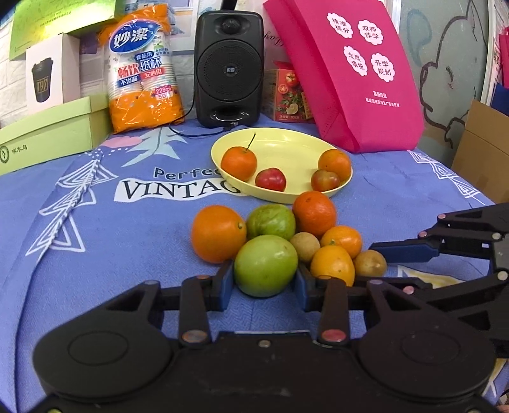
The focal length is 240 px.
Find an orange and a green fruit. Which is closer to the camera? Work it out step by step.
Orange: pixel (218, 231), depth ≈ 15.7 cm
Green fruit: pixel (267, 260), depth ≈ 13.0 cm
Depths: 13.0 < 15.7
Closer: green fruit
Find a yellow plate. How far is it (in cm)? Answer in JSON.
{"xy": [294, 152], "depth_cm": 34.8}
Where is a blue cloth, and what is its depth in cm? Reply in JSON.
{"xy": [87, 228], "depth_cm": 17.6}
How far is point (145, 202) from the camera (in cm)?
21.8
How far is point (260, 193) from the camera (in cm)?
23.6
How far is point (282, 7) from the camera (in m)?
0.351
